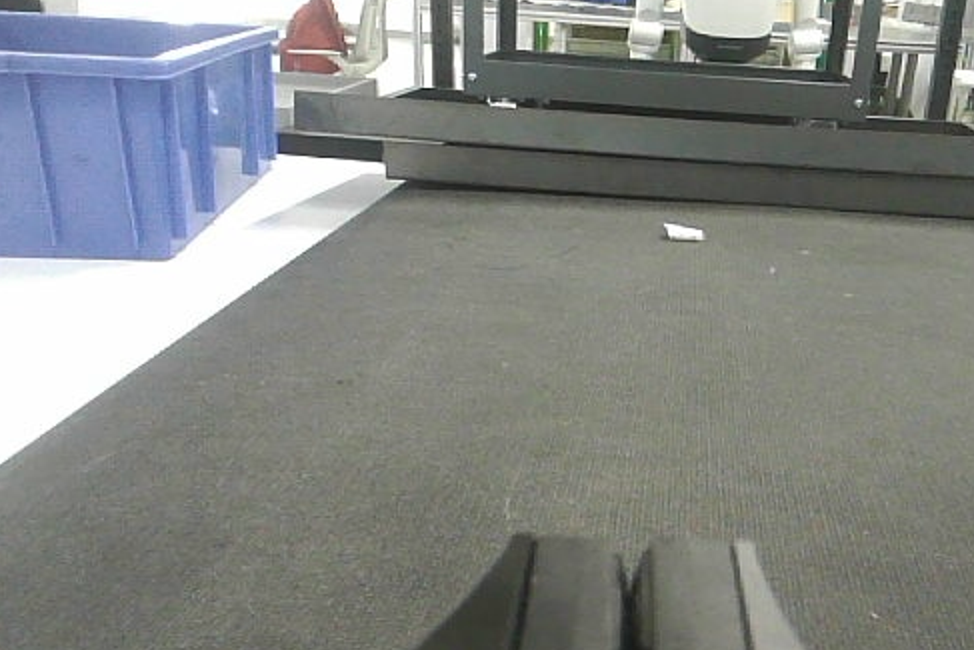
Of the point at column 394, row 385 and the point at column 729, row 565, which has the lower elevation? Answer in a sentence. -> The one that's lower is the point at column 394, row 385.
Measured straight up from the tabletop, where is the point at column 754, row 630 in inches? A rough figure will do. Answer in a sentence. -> Relative to the tabletop, the height of the point at column 754, row 630 is 6 inches.
